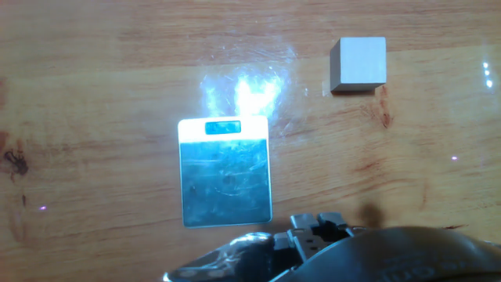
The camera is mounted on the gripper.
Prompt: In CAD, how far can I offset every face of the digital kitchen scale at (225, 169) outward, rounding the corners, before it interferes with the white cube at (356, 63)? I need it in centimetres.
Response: 8.2

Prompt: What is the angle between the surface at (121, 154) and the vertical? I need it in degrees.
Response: 90

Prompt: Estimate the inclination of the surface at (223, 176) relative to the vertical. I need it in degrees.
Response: 88

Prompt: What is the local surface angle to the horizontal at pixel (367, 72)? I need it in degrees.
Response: 2

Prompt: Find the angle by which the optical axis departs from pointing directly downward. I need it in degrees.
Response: 2

